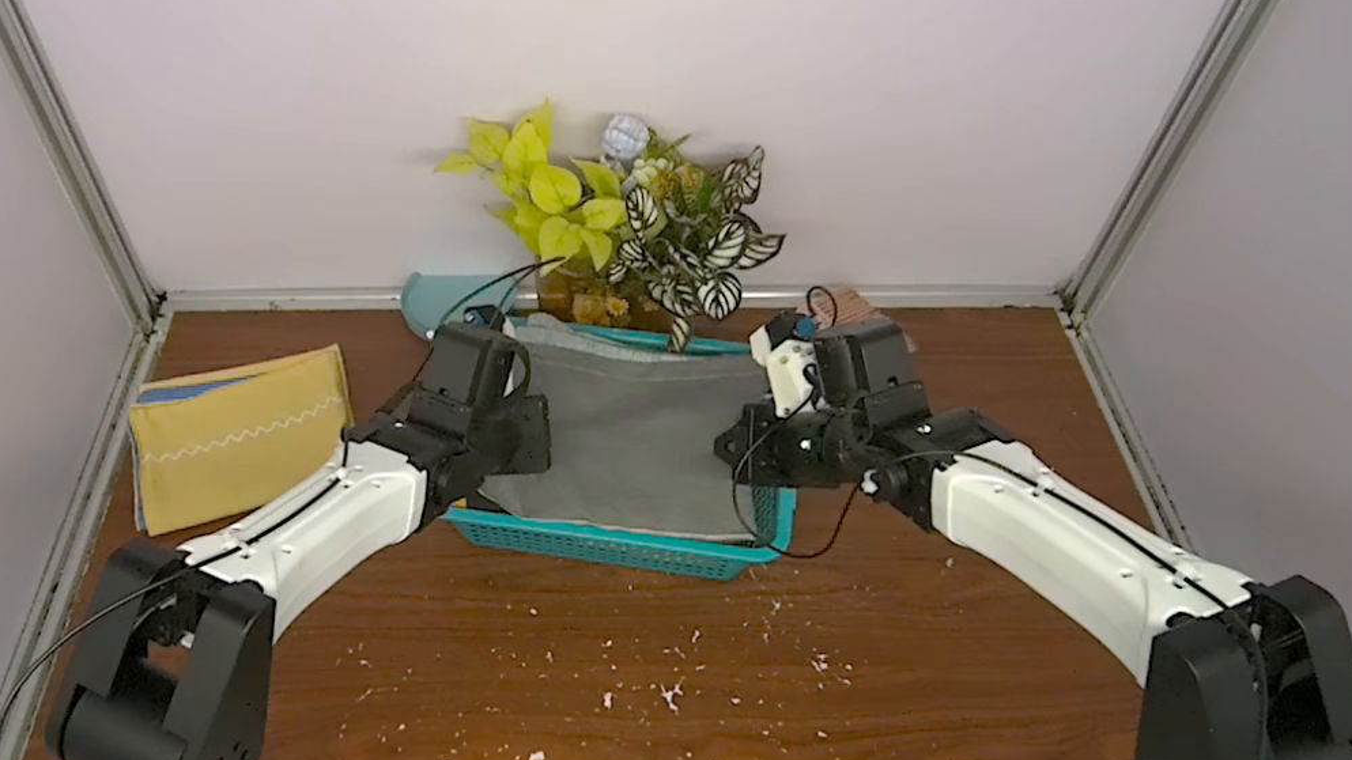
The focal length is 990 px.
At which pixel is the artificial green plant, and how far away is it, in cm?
(644, 233), 94.2 cm
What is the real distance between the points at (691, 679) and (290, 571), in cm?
49.6
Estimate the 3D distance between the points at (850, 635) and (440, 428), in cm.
48.3
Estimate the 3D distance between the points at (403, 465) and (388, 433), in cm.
4.5
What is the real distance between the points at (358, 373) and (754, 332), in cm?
51.0
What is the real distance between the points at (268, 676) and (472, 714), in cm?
42.4
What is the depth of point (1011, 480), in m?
0.599
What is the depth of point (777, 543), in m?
0.891
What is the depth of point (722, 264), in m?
0.964
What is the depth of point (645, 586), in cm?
98.3
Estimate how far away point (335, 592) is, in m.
0.598
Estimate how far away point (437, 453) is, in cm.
68.1
